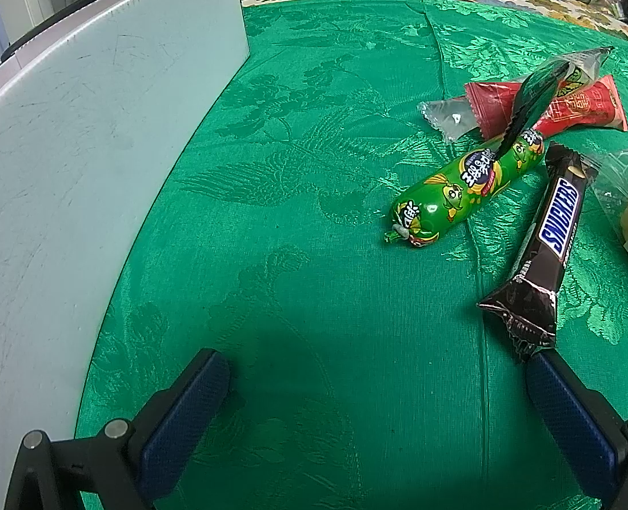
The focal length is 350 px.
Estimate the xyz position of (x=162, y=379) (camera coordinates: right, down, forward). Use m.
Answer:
(-0.060, 0.047, 0.121)

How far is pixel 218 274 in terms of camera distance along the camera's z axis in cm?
14.5

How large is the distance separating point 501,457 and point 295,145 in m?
0.17

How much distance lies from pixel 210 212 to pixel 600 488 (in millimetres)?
180

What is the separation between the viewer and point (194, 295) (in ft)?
0.46

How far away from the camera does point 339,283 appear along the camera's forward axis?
0.13 meters

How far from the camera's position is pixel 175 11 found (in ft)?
0.53

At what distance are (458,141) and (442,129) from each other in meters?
0.01

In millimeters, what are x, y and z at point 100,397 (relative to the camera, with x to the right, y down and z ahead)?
(-92, 58, 119)

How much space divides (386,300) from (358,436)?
0.05 meters

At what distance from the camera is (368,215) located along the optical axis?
151mm

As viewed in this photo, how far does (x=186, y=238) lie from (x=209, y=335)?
2.08 inches

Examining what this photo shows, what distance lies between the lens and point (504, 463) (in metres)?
0.09

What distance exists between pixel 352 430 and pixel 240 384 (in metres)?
0.04

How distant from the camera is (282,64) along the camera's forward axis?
0.852ft

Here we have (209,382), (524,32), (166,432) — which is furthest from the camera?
(524,32)

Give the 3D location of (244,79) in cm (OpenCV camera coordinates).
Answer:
(-6.0, -13.8, 25.2)

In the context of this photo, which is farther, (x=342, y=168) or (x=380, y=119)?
(x=380, y=119)

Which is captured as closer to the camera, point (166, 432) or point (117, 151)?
point (166, 432)

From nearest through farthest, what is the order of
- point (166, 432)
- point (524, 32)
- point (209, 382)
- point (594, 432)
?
point (594, 432)
point (166, 432)
point (209, 382)
point (524, 32)

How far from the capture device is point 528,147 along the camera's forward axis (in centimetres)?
13.7

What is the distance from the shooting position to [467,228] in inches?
5.48

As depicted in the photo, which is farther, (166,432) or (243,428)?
(243,428)
